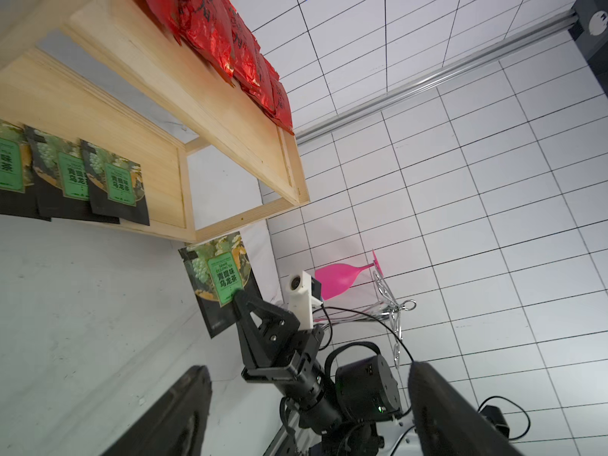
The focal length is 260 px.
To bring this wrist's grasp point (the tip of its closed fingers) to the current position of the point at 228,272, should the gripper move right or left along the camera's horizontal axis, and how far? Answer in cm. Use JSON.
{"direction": "left", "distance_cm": 8.2}

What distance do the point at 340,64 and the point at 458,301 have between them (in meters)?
0.647

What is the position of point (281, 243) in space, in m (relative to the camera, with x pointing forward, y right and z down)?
(0.855, -0.072, 0.049)

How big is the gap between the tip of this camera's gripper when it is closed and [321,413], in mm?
242

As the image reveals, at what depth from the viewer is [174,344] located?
0.369m

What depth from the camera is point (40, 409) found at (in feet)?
0.725

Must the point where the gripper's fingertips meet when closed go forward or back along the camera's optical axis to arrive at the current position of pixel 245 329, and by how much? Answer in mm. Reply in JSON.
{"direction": "forward", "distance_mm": 179}

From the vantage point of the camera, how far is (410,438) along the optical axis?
12.85 inches

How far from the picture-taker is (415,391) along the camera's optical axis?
8.8 cm

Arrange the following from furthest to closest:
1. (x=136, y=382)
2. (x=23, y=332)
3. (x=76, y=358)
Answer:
(x=136, y=382) > (x=76, y=358) > (x=23, y=332)

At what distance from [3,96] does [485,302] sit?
2.940ft

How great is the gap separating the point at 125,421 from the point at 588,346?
88.9 cm

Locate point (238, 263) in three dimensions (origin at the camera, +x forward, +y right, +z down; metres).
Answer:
(0.296, -0.075, 0.039)

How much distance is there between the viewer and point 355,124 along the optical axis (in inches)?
32.66

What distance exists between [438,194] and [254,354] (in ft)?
2.146

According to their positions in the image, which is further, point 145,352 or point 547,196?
point 547,196

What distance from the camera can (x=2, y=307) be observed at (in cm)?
21.6

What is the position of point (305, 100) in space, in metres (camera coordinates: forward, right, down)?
(0.737, 0.006, -0.343)

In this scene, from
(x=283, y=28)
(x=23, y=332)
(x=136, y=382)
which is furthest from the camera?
(x=283, y=28)

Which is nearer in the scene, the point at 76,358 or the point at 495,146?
the point at 76,358

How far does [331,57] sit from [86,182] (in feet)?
1.879

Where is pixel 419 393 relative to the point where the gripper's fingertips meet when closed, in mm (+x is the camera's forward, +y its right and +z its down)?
(-10, 39, 1)

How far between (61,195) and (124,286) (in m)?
0.120

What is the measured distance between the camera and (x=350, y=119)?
2.718 ft

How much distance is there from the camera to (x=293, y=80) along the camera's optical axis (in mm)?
659

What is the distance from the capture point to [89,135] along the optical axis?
0.313 m

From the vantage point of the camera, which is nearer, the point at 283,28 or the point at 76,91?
the point at 76,91
